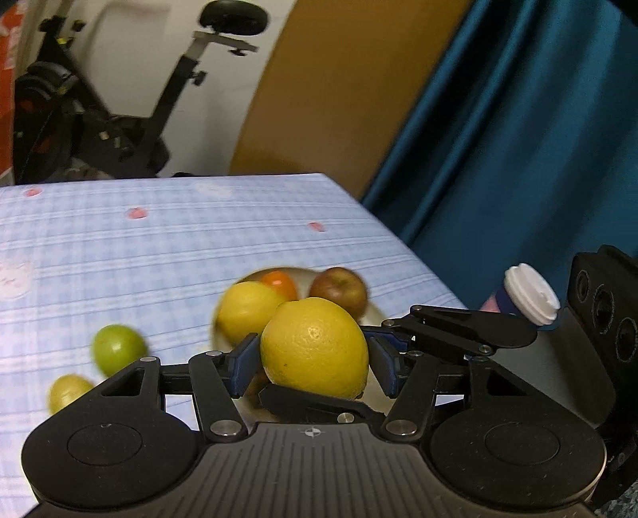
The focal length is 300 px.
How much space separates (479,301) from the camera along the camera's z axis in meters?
0.486

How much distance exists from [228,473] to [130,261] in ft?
0.916

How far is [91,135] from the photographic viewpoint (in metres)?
0.730

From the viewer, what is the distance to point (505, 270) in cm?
44.6

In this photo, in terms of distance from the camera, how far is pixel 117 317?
215 millimetres

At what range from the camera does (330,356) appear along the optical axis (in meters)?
0.118

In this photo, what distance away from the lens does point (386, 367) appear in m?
0.109

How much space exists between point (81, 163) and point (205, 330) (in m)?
1.134

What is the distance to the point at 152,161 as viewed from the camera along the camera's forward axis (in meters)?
0.871

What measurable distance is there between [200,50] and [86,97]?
413 mm

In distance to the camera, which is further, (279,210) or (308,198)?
(308,198)

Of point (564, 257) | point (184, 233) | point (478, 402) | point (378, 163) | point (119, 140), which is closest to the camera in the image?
point (478, 402)

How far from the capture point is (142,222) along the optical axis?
30.9 centimetres

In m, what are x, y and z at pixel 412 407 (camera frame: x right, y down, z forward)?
(0.025, 0.036, 0.068)

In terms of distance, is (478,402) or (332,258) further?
(332,258)

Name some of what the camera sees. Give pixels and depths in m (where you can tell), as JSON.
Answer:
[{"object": "bowl", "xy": [375, 315]}, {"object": "brownish apple", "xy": [339, 293], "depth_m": 0.267}, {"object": "big lemon", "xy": [314, 348], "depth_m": 0.119}, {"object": "blue checked cloth", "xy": [160, 247], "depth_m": 0.294}, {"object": "green fruit", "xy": [118, 349], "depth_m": 0.160}]

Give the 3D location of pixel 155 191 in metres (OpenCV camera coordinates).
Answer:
(-0.219, -0.107, 0.361)

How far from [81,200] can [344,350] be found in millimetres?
369
